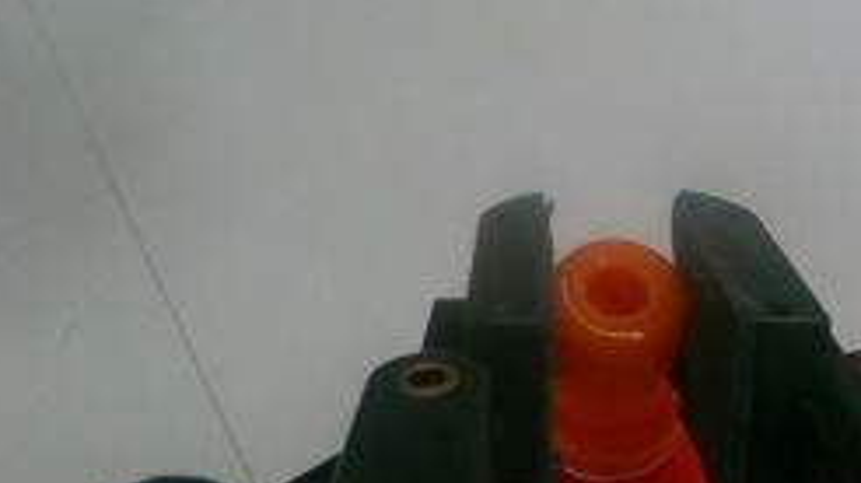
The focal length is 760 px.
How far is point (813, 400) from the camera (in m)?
0.072
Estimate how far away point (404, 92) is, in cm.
22.0
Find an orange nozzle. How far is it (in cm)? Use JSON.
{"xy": [621, 295], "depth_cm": 9.6}
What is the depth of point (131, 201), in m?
0.196
